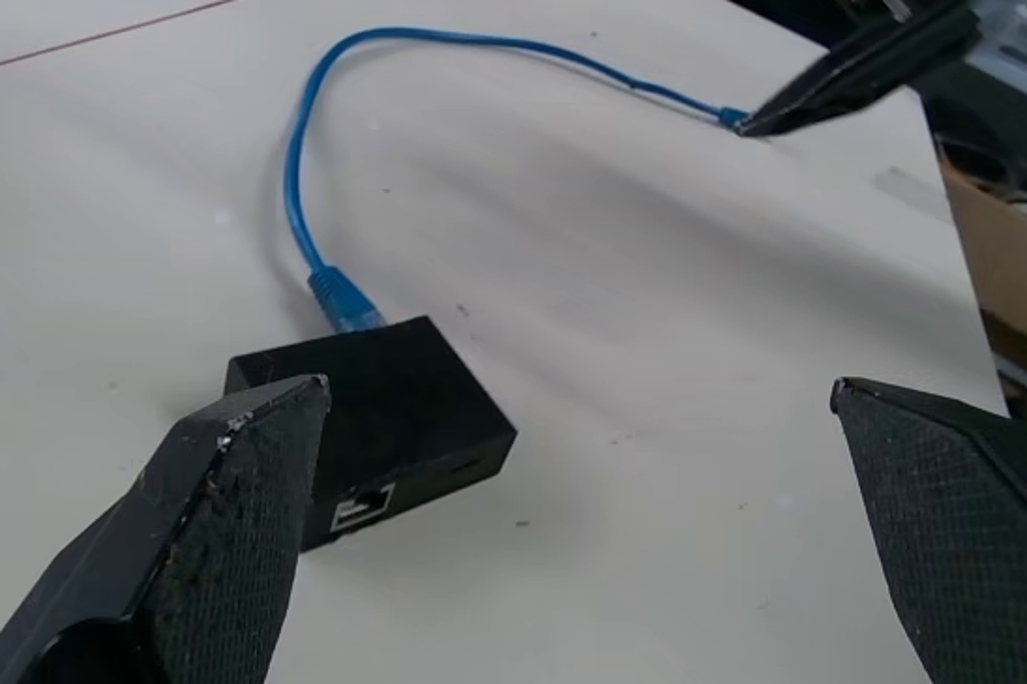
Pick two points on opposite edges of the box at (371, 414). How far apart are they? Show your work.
True span ≈ 4.5 cm
Endpoints: (338, 333), (410, 508)
Span in pixels = √((410 − 338)² + (508 − 333)²) = 189 px
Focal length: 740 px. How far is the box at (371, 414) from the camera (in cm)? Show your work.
Depth = focal length × true span / span in pixels = 740 × 4.5 / 189 = 17.6 cm
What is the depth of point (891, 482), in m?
0.089
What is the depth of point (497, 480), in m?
0.178
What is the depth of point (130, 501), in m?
0.066
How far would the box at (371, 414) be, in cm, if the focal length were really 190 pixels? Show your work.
Depth = focal length × true span / span in pixels = 190 × 4.5 / 189 = 4.5 cm
